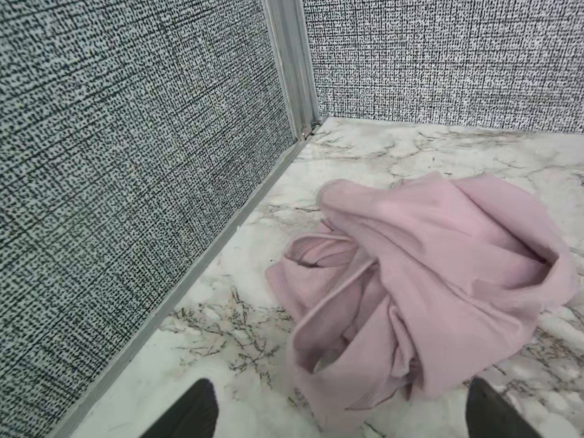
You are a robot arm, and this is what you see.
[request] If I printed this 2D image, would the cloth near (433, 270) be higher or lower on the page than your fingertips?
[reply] higher
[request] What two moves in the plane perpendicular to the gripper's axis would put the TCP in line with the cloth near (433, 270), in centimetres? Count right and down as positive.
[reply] [6.2, 2.6]
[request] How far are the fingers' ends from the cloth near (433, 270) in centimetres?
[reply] 11.8
